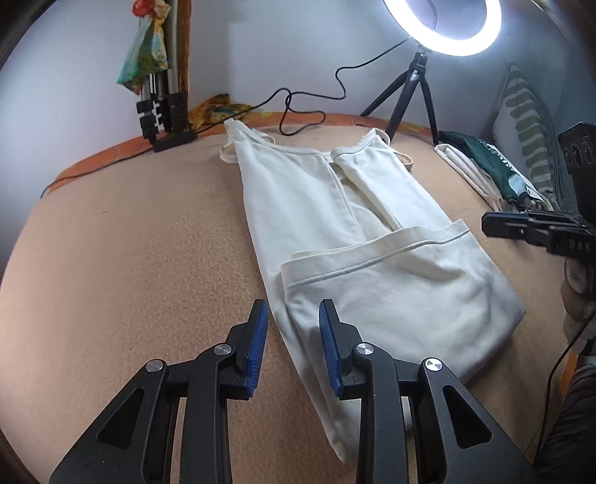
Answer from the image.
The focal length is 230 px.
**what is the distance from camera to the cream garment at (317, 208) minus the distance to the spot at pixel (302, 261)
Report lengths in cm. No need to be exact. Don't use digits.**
Five centimetres

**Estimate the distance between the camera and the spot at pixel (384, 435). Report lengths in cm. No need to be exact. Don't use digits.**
Four centimetres

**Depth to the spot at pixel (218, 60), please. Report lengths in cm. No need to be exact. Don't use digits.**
Twenty-eight centimetres

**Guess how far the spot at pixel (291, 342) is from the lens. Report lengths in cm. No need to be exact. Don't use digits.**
Thirteen centimetres

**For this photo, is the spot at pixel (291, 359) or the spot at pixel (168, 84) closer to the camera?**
The spot at pixel (291, 359)

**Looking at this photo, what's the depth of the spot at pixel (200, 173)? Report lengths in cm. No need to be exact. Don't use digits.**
Twenty-three centimetres

